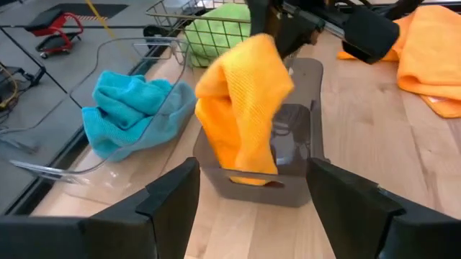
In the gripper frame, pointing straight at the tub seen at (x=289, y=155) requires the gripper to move down.
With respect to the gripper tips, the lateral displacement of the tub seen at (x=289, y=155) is 6.8 cm to the right.
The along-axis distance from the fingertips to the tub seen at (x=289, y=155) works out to 19.8 cm.
